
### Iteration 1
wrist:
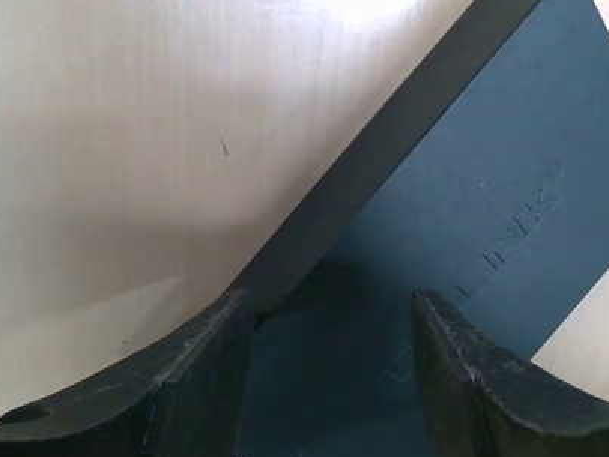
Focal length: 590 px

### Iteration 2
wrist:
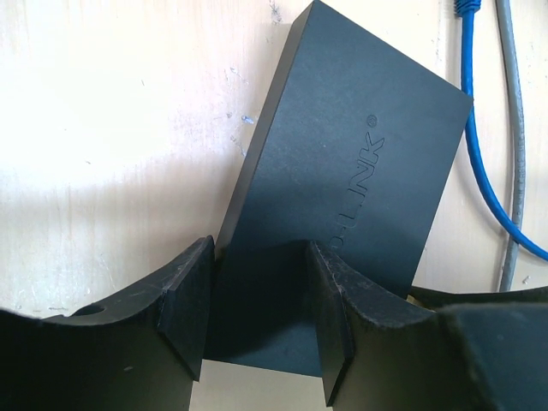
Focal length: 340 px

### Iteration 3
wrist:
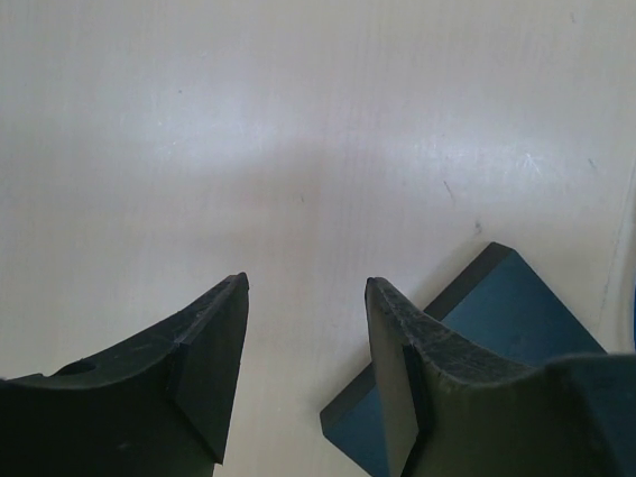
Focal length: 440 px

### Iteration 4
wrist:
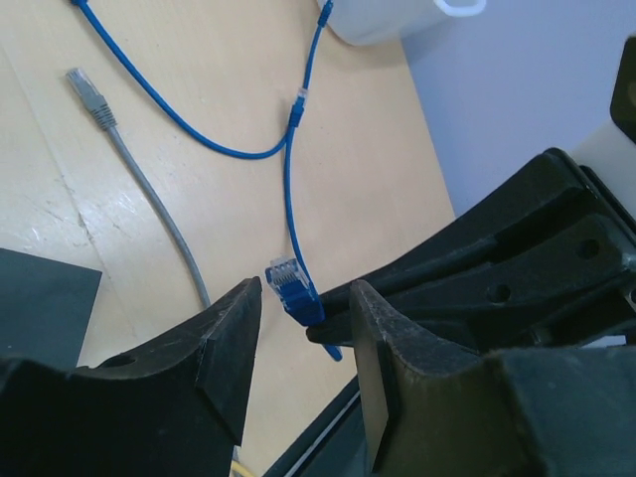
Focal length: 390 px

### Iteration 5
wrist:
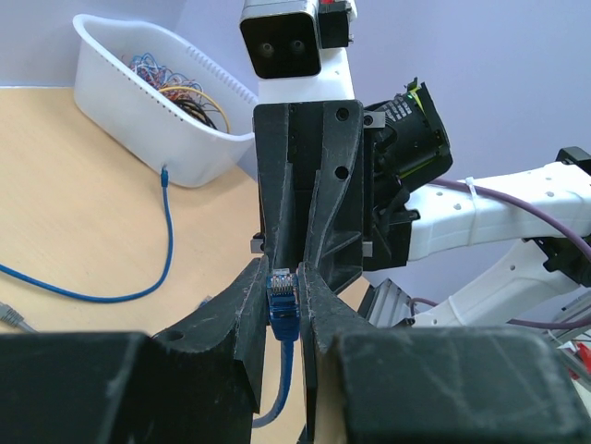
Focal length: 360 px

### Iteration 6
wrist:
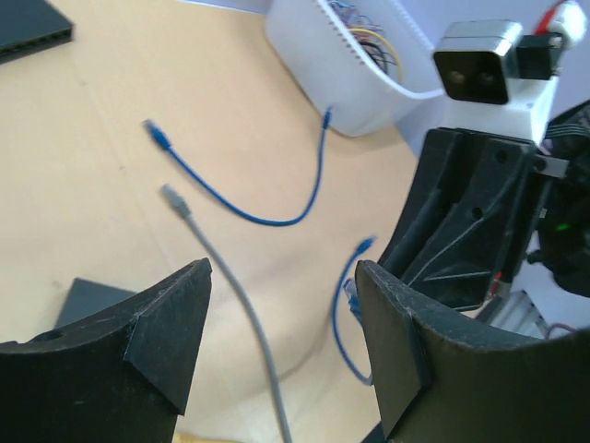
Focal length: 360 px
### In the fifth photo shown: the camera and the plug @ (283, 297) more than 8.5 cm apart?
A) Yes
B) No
A) Yes

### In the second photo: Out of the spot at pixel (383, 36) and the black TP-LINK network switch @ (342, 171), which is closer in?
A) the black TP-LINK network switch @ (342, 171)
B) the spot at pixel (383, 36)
A) the black TP-LINK network switch @ (342, 171)

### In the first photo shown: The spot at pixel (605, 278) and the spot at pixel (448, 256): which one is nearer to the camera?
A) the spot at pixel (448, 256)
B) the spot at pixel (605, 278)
A) the spot at pixel (448, 256)

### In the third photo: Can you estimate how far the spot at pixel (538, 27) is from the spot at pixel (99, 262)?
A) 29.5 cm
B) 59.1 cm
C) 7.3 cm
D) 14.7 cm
A) 29.5 cm

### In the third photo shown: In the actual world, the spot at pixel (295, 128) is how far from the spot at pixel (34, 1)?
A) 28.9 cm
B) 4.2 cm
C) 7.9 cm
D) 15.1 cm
D) 15.1 cm

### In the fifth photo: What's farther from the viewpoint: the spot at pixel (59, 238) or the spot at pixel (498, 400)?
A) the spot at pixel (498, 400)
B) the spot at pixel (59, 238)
B) the spot at pixel (59, 238)

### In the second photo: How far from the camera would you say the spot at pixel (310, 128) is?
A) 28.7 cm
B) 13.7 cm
B) 13.7 cm

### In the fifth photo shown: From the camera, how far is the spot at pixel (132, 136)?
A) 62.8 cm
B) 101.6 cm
A) 62.8 cm

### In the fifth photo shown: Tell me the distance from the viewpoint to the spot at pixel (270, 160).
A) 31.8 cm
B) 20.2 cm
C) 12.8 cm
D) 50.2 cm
B) 20.2 cm

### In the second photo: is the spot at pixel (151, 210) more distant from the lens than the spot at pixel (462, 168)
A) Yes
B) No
B) No

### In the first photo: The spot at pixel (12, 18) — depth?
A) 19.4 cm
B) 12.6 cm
B) 12.6 cm

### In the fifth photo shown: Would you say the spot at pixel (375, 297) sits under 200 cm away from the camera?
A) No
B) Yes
B) Yes

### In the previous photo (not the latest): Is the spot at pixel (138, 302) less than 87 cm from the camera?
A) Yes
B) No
A) Yes

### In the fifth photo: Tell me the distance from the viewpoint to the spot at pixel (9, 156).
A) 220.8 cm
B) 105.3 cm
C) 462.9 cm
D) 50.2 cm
D) 50.2 cm

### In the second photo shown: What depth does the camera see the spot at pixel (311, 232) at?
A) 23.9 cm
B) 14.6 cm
B) 14.6 cm

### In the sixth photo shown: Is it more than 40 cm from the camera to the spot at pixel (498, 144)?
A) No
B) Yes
A) No

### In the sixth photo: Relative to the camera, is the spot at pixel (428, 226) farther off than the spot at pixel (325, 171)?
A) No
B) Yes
A) No

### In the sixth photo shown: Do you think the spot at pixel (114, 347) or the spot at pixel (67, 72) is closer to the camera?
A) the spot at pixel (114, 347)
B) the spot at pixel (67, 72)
A) the spot at pixel (114, 347)

